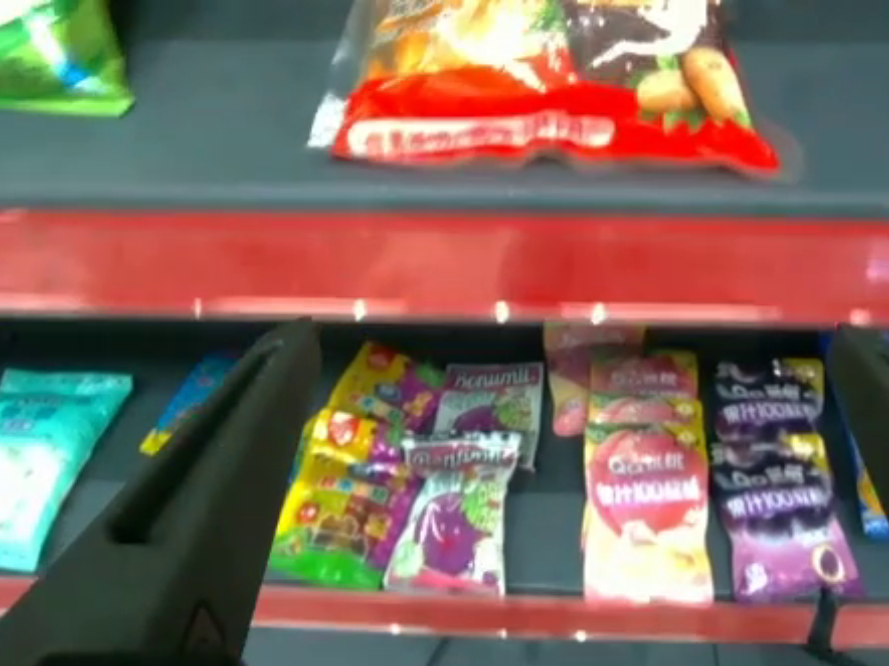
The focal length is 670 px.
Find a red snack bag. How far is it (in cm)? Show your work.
Location: (499, 79)
Opposite edges: (358, 76), (740, 87)
Apparent size = √((740 − 358)² + (87 − 76)²) = 382 px
Actual size ≈ 14.8 cm
Distance = focal length × actual size ÷ apparent size = 670 × 14.8 ÷ 382 = 26.0 cm
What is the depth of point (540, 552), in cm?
59.7
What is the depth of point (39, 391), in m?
0.680
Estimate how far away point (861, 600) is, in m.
0.568
